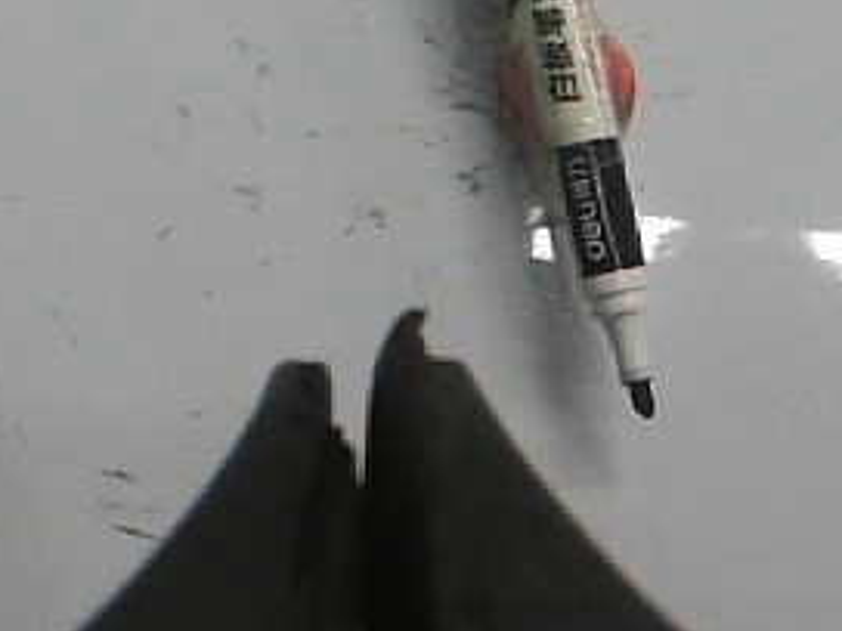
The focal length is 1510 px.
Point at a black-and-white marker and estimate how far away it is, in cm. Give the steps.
Location: (561, 119)
Edges: (517, 108), (618, 92)
Apparent size = √((618 − 517)² + (108 − 92)²) = 102 px
True size ≈ 2.3 cm
Depth = focal length × true size / apparent size = 1510 × 2.3 / 102 = 34.0 cm
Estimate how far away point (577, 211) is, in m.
0.321
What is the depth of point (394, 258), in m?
0.345
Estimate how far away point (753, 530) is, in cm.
33.4
